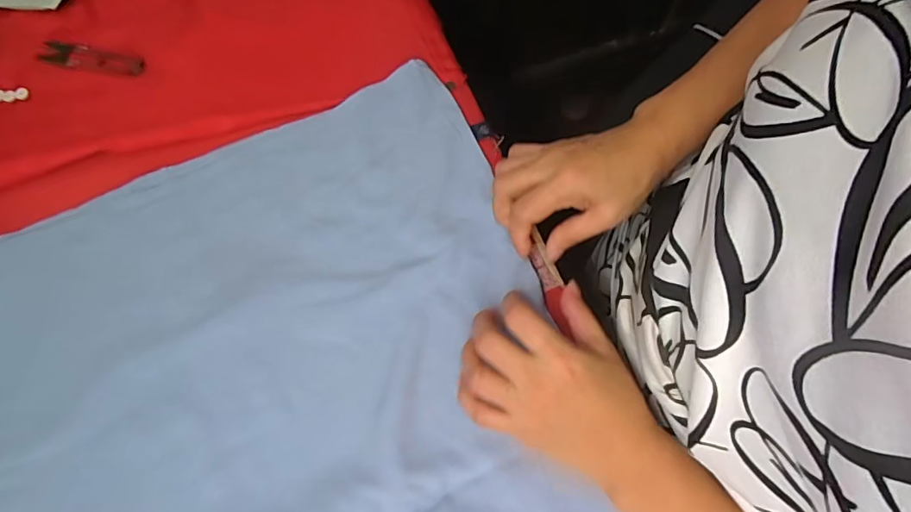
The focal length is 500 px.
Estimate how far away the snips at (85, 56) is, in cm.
45.0
